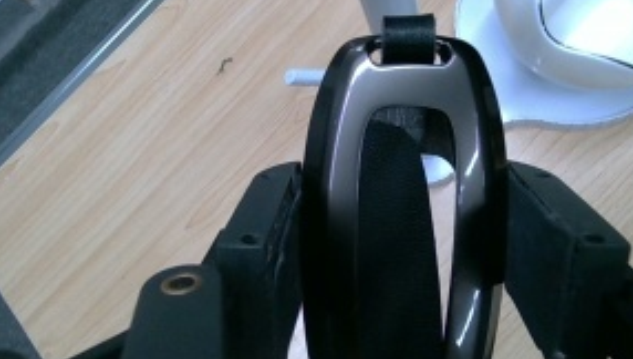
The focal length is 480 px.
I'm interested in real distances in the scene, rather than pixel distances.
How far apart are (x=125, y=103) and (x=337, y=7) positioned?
20.7cm

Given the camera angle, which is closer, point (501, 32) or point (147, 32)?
point (501, 32)

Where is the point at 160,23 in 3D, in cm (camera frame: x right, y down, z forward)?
(-14.3, -14.4, 45.2)

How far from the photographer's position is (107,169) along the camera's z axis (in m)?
0.43

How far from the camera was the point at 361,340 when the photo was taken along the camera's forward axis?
0.10 metres

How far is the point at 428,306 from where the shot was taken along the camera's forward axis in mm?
97

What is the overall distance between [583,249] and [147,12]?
1.26 metres

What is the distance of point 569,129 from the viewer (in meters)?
0.34

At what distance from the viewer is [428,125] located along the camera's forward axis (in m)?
0.10

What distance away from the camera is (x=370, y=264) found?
0.318 feet

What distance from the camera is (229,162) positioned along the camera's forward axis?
403mm

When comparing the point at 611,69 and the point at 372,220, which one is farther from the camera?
the point at 611,69

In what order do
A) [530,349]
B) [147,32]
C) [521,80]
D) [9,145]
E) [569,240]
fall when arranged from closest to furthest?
[569,240] < [530,349] < [521,80] < [147,32] < [9,145]

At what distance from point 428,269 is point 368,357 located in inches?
0.85

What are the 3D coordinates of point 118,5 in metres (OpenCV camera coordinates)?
(-0.487, -0.430, 1.216)

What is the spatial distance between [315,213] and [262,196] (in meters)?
0.01

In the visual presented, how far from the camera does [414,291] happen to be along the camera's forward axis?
9.7 cm

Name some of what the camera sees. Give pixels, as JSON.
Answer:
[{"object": "dark glossy oval ring", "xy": [333, 240]}]
